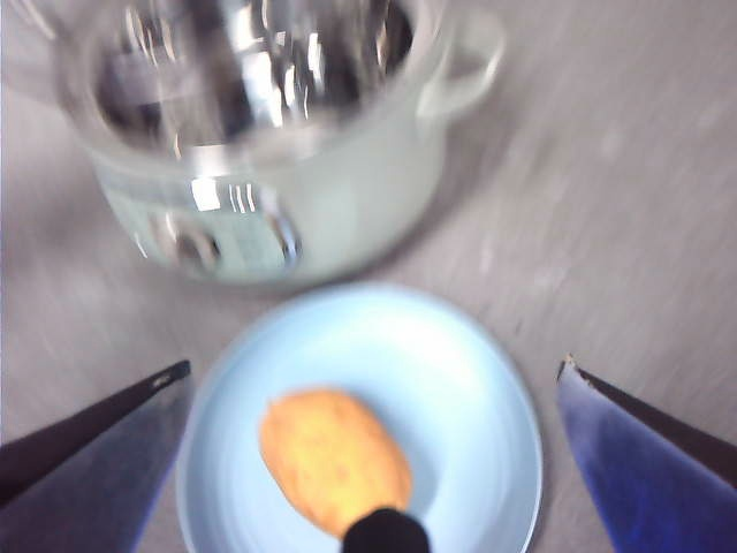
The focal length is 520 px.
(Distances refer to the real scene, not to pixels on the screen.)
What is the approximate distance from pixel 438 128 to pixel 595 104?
204 millimetres

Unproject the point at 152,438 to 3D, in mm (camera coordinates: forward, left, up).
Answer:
(108, 47, -34)

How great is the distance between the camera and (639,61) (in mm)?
478

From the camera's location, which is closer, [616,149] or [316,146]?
[316,146]

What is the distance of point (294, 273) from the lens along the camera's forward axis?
0.335 metres

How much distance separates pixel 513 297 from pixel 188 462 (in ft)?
0.758

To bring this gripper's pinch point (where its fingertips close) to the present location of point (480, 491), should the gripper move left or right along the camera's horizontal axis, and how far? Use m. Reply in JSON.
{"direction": "right", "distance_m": 0.058}

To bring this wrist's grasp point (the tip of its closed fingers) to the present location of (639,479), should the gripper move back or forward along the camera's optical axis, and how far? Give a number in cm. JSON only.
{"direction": "back", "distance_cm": 3.4}

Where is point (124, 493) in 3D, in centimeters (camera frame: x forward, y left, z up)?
(9.9, 4.8, -4.2)

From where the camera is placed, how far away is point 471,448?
30.4 cm

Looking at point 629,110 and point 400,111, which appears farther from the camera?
point 629,110

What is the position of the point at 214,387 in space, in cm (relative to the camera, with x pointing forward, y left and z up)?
(32.4, 10.1, -7.0)

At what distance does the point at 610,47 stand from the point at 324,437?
1.472ft

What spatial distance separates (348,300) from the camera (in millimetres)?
348

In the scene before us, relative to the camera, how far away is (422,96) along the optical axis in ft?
0.967

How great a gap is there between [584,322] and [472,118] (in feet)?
0.694

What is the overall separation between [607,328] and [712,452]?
0.269 meters

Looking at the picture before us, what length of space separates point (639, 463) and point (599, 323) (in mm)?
264

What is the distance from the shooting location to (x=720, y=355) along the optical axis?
0.325 meters

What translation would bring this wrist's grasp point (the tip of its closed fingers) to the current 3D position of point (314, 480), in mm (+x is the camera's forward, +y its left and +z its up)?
(123, 31, -76)

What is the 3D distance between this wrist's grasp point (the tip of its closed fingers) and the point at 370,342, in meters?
0.214

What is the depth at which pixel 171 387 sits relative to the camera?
11.4cm

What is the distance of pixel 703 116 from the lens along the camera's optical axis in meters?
0.434

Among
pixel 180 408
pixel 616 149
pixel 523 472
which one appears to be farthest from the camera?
pixel 616 149

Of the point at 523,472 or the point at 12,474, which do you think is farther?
the point at 523,472

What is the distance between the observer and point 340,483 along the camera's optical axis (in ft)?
0.835

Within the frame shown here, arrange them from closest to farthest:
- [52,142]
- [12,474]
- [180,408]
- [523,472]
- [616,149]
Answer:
[12,474], [180,408], [523,472], [616,149], [52,142]
